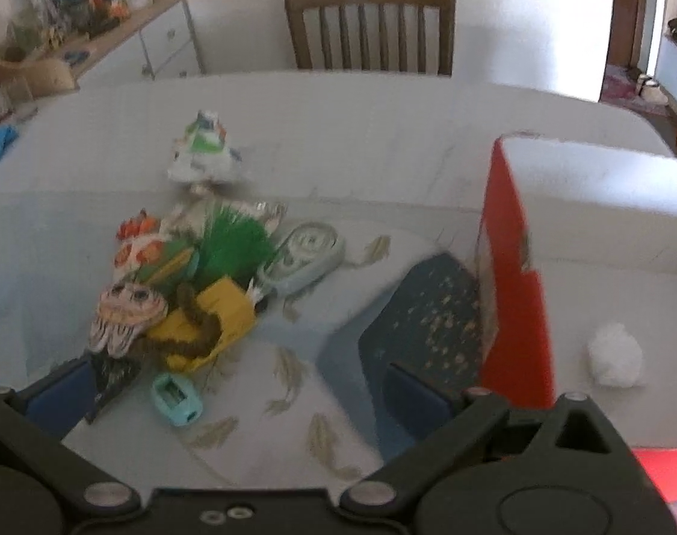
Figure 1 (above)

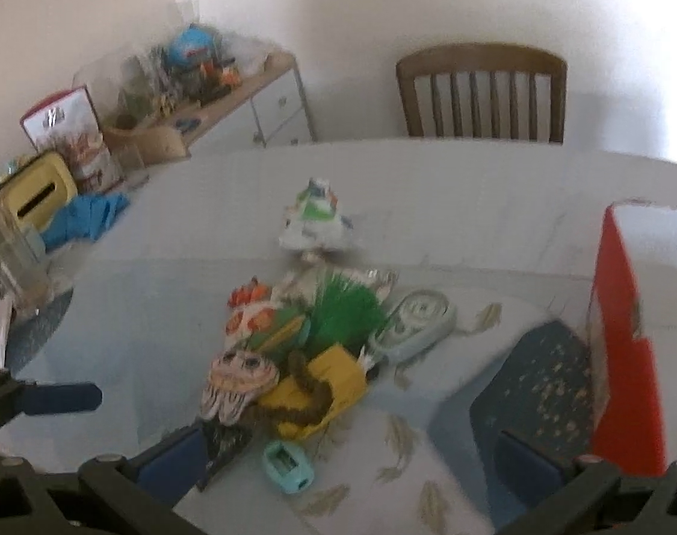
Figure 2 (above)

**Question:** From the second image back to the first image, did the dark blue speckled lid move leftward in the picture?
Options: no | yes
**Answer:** yes

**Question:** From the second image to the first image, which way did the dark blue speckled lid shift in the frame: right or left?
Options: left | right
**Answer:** left

